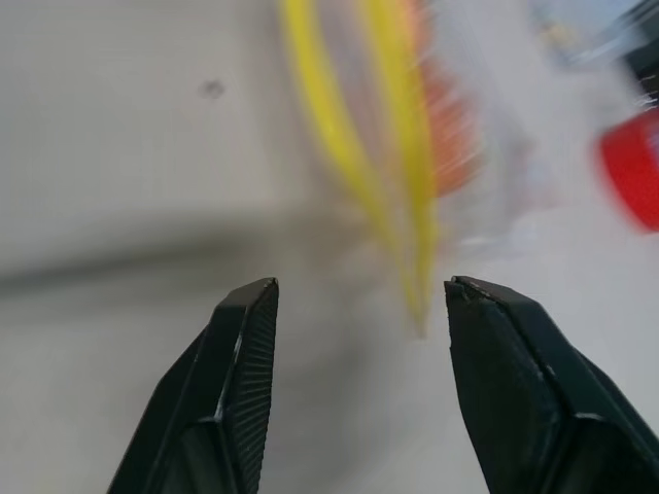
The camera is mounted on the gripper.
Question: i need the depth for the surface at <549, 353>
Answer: 0.063 metres

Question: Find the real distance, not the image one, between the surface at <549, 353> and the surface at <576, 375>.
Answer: 0.005 metres

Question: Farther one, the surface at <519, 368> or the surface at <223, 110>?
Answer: the surface at <223, 110>

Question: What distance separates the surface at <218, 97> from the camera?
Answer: 0.183 metres

